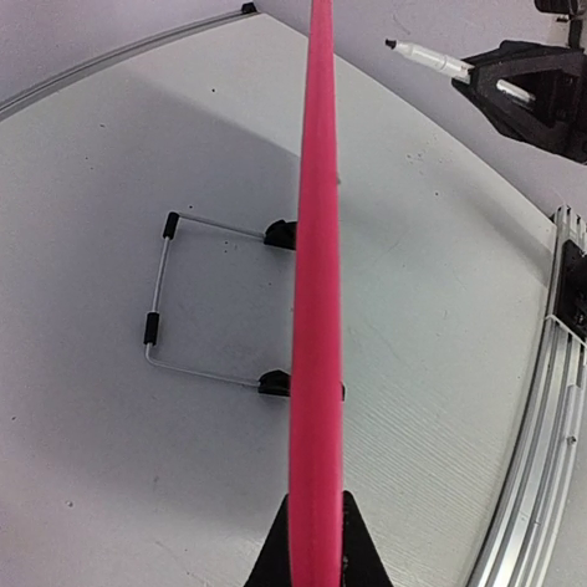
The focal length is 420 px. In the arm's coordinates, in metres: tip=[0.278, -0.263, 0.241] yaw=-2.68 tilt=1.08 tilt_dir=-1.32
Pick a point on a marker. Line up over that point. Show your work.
Marker: pixel (450, 67)
Spot straight below the gripper: (206, 525)
Gap right in the image ≈ 0.052 m
Gap up in the image ≈ 0.185 m
Image right, in the arm's axes = (cos(yaw), sin(yaw)) = (cos(-2.68), sin(-2.68)) = (-0.895, -0.445)
Image up, in the arm's axes = (-sin(yaw), cos(yaw)) = (0.445, -0.895)
Move = gap right × image right + gap up × image up = 0.052 × (-0.895, -0.445) + 0.185 × (0.445, -0.895) = (0.036, -0.189) m
Target = tip + move = (0.278, -0.263) + (0.036, -0.189) = (0.314, -0.452) m
Distance to move = √(0.036² + (-0.189)²) = 0.192 m
Lined up before the move (within 0.02 m)? 0.192 ≥ 0.02, so no
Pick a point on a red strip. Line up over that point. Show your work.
Red strip: pixel (315, 422)
Spot straight below the gripper: (206, 525)
Gap right in the image ≈ -0.022 m (measured parallel to the ground, though from here the point appears right of the landing spot)
Gap up in the image ≈ 0.005 m
Image right, in the arm's axes = (cos(yaw), sin(yaw)) = (cos(-2.68), sin(-2.68)) = (-0.895, -0.445)
Image up, in the arm's axes = (-sin(yaw), cos(yaw)) = (0.445, -0.895)
Move = gap right × image right + gap up × image up = -0.022 × (-0.895, -0.445) + 0.005 × (0.445, -0.895) = (0.022, 0.005) m
Target = tip + move = (0.278, -0.263) + (0.022, 0.005) = (0.300, -0.258) m
Distance to move = √(0.022² + 0.005²) = 0.023 m
Lined up before the move (within 0.02 m)? 0.023 ≥ 0.02, so no
